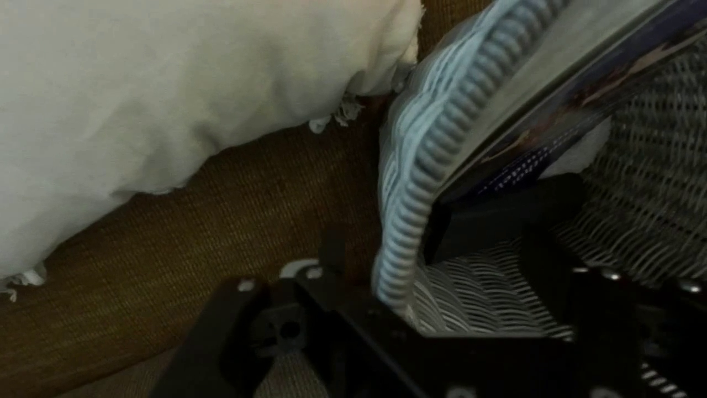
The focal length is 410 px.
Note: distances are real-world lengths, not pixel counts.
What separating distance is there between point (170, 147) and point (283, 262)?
0.179m

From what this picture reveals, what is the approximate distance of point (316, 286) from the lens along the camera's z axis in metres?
0.113

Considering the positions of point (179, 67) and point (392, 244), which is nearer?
point (392, 244)

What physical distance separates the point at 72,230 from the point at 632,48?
326mm

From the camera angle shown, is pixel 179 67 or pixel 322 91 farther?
pixel 322 91

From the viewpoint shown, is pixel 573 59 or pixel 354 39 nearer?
pixel 573 59

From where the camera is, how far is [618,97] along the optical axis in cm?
25.6

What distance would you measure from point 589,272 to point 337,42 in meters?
0.173

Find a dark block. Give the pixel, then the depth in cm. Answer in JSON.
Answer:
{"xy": [507, 216], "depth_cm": 28.7}

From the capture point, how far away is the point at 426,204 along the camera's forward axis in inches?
3.89

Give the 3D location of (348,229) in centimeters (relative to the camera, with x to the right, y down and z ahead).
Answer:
(-0.8, 2.7, 38.0)

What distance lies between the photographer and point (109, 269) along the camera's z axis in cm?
35.7

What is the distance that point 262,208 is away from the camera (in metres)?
0.359

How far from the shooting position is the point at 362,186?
36.9cm

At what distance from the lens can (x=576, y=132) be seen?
303mm

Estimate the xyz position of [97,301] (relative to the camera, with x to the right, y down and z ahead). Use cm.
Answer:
(-23.4, 9.1, 36.6)

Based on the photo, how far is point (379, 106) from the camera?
1.141ft

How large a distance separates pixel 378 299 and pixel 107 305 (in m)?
0.361
